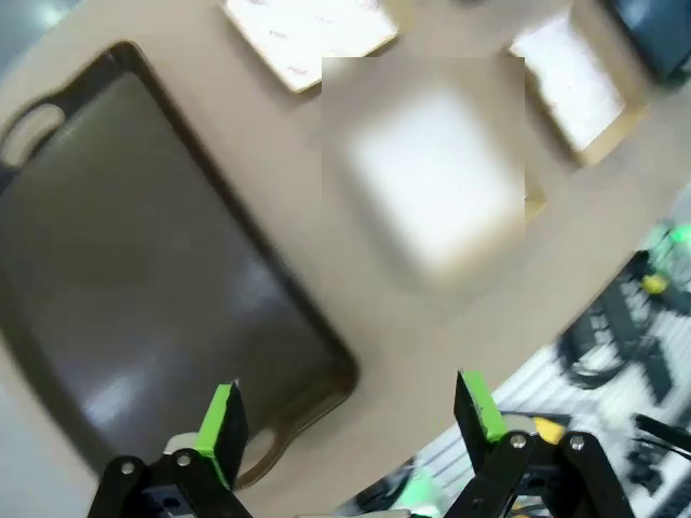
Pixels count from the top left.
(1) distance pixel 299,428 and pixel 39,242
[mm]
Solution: That's roughly 308 millimeters.
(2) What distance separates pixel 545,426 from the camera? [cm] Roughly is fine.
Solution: 50 centimeters or so.
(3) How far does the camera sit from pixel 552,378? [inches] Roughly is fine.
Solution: About 20 inches from the camera.
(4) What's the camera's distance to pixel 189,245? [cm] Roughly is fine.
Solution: 32 centimeters.
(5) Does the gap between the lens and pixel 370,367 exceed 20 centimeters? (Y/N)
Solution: Y.
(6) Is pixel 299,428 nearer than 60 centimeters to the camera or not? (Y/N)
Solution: Y.
